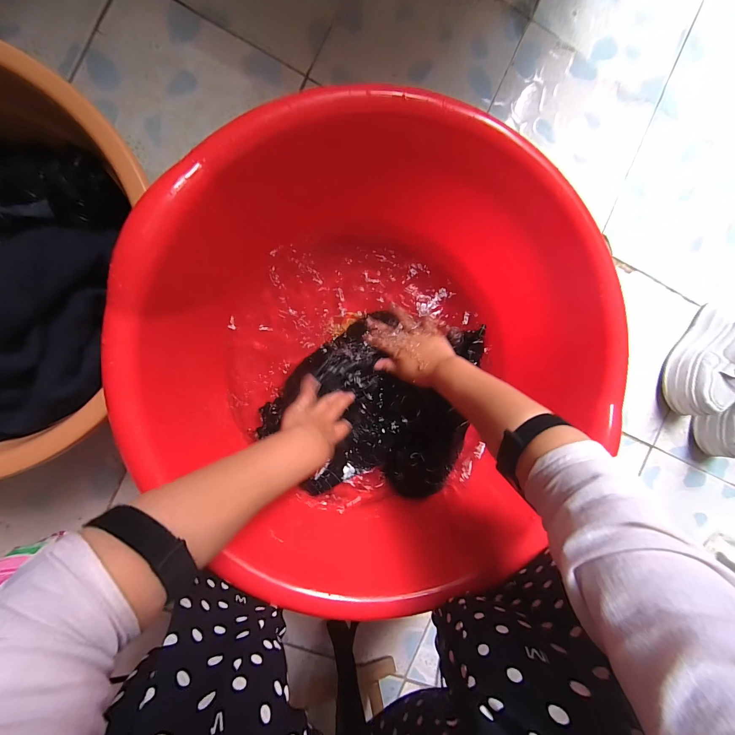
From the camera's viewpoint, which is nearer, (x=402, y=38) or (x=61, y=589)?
(x=61, y=589)

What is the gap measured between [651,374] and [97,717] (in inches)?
35.03

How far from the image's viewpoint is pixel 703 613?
16.4 cm

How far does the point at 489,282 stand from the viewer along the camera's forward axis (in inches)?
19.55

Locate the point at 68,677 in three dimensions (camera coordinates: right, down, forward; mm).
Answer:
(-142, 147, 148)

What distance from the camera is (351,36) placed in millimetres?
516

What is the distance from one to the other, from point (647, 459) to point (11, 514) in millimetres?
1142

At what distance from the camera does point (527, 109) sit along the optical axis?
560 mm

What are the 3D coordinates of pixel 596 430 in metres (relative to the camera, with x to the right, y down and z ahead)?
(0.282, 0.077, 0.383)

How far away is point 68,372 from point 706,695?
56.4 centimetres

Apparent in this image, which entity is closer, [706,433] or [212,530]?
[212,530]

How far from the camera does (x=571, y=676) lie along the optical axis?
0.639 feet

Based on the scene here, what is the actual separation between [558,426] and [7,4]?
92.0 centimetres

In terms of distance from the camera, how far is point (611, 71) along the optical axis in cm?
58.2

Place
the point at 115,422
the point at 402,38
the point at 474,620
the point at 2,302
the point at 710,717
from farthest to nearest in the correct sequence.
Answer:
the point at 402,38 → the point at 2,302 → the point at 115,422 → the point at 474,620 → the point at 710,717

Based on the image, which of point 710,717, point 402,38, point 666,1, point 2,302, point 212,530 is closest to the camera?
point 710,717

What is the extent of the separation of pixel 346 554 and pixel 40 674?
29.6cm

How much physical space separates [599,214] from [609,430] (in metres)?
0.467

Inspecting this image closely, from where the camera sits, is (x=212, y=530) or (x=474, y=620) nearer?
(x=212, y=530)

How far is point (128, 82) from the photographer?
47.7cm

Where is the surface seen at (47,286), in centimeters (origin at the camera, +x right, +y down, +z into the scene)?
(-36.8, -9.3, 35.8)

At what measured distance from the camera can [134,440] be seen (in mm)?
307

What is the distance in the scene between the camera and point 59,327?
364 millimetres
